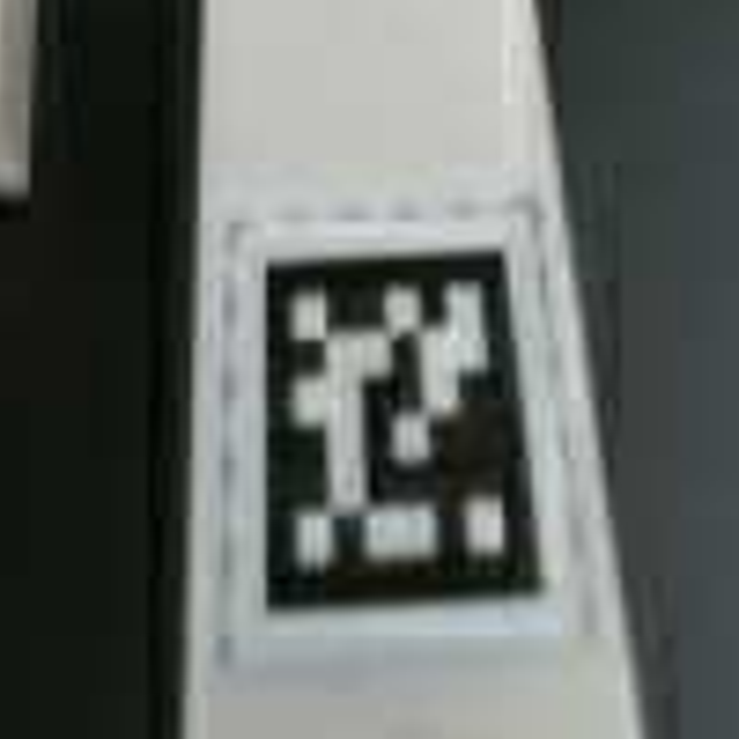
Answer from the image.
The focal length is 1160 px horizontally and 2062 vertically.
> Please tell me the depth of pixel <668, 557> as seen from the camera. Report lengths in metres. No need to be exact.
About 0.19 metres.
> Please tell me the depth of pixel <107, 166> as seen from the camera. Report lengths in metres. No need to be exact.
About 0.19 metres.
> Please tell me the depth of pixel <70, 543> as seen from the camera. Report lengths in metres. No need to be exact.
About 0.18 metres.
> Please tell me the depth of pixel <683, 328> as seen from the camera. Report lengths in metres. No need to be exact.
About 0.20 metres.
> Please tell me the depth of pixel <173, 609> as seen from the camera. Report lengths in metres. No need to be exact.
About 0.18 metres.
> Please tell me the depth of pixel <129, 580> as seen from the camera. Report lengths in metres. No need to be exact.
About 0.18 metres.
